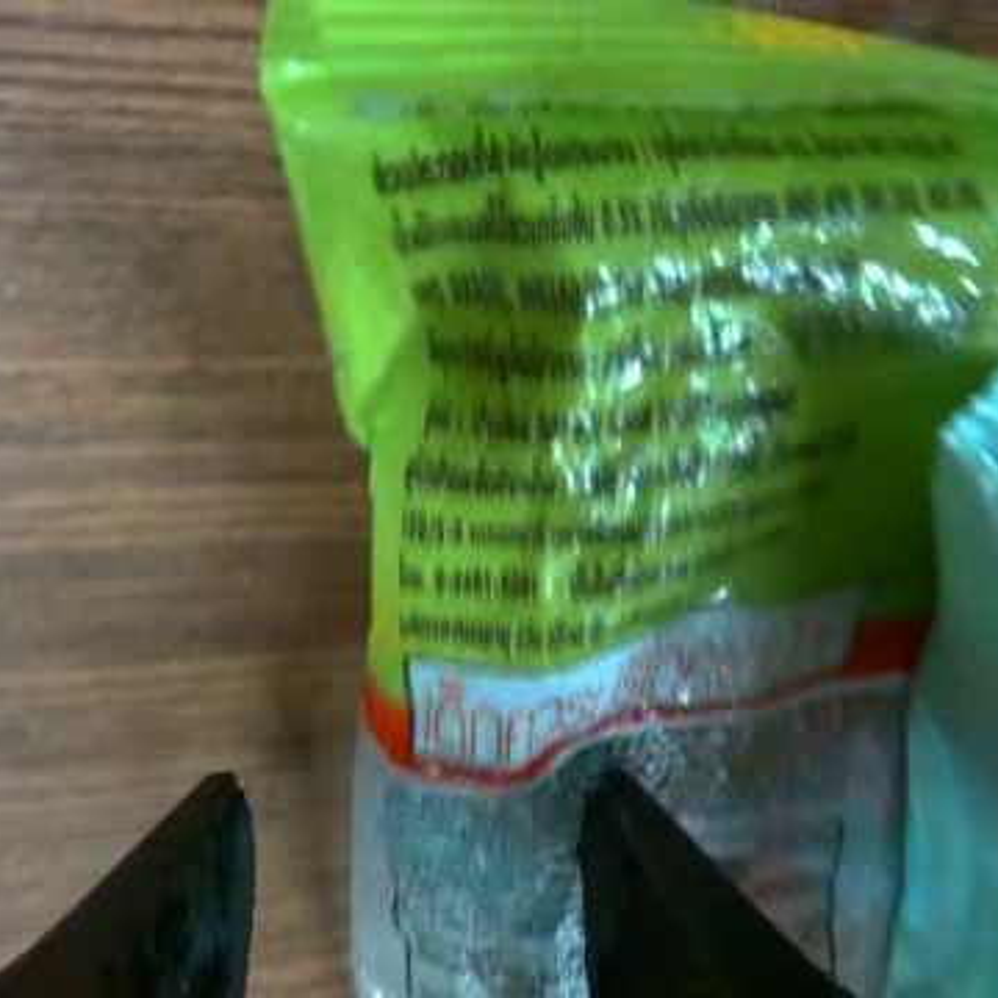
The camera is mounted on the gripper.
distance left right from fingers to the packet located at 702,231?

23 mm to the right, more or less.

